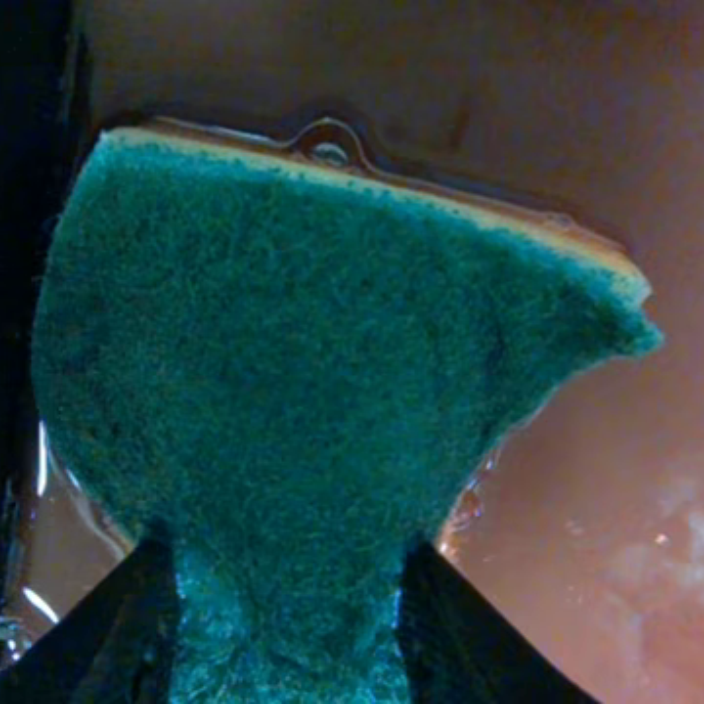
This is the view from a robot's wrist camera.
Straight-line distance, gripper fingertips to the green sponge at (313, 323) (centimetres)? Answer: ~4.2cm.
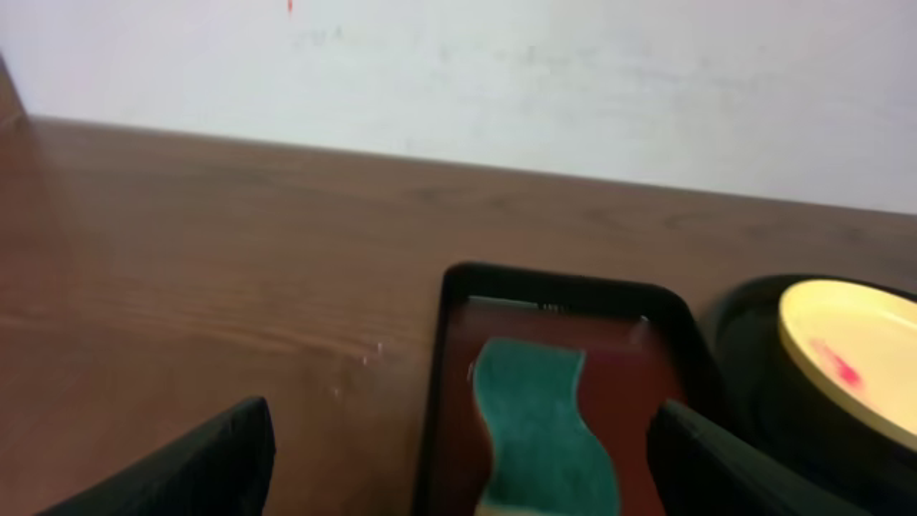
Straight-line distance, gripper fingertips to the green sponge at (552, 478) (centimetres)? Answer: ~16.8cm.
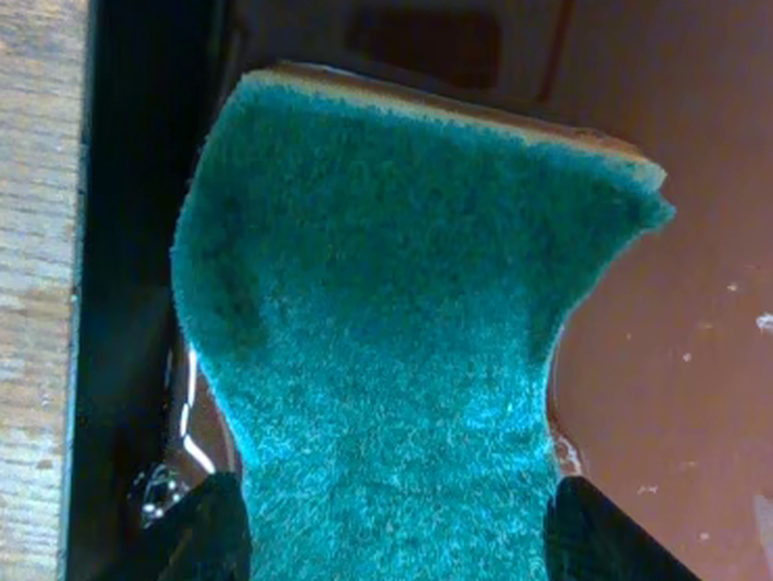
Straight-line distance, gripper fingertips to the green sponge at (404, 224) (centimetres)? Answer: ~4.1cm.
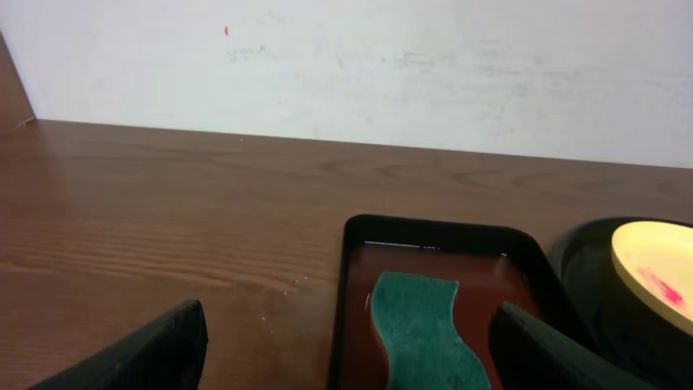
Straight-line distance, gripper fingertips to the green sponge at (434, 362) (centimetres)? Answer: ~16.9cm.
